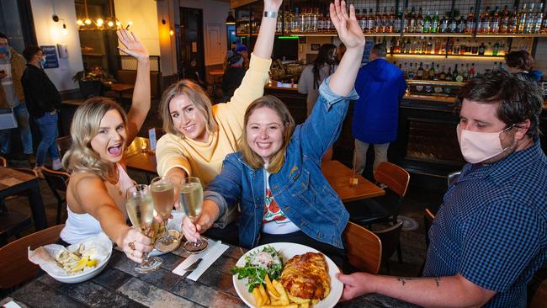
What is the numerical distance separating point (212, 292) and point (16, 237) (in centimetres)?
252

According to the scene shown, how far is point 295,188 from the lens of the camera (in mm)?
1835

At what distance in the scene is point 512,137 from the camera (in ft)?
4.10

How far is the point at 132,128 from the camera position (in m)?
2.40

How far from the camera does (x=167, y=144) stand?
2.04 m

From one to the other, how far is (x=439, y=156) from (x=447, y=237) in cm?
355

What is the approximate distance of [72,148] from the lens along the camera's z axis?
177 cm

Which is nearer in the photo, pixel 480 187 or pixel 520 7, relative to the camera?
pixel 480 187

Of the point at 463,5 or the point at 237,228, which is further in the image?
the point at 463,5

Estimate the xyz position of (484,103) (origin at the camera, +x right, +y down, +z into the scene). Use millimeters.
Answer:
(768, -186, 1266)

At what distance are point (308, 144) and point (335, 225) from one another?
1.51 feet

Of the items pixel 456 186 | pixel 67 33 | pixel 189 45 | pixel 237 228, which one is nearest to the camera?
pixel 456 186

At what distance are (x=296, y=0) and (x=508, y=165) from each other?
6.45 metres

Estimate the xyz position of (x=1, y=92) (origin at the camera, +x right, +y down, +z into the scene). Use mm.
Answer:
(-4441, -1009, 5664)

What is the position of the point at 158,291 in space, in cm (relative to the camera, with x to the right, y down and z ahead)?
(-42, 51, 128)

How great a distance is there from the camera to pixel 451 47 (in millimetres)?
6422

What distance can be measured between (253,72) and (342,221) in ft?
3.60

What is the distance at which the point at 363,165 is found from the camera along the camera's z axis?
4.73 metres

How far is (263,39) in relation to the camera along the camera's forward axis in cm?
215

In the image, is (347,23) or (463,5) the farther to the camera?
(463,5)

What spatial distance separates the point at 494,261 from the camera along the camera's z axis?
3.68ft

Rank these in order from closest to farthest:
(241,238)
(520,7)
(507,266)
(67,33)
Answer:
(507,266) < (241,238) < (520,7) < (67,33)

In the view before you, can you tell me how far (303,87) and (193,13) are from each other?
28.3 feet
